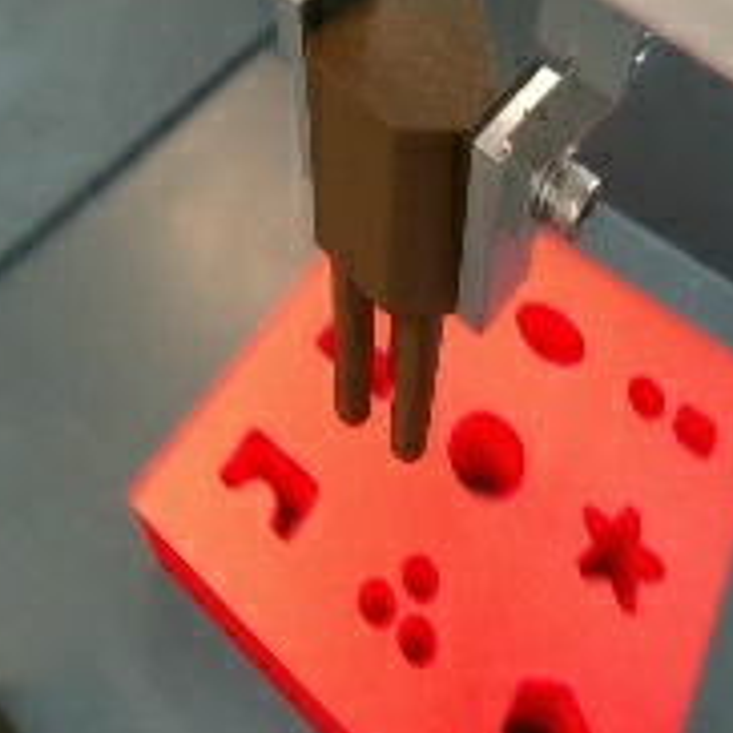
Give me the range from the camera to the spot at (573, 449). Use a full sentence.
The z-distance from the camera to the spot at (573, 449) is 0.295 m.

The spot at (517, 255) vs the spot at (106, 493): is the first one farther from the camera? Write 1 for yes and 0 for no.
0

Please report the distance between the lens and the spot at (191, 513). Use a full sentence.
Judging by eye, the spot at (191, 513) is 0.278 m from the camera.

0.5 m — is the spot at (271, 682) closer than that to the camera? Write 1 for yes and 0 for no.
1

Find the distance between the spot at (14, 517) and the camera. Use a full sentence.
The camera is separated from the spot at (14, 517) by 0.329 m.

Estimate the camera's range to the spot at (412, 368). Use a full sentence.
The spot at (412, 368) sits 0.159 m from the camera.

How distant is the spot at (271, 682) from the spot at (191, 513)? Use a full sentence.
The real-world distance between the spot at (191, 513) and the spot at (271, 682) is approximately 0.071 m.

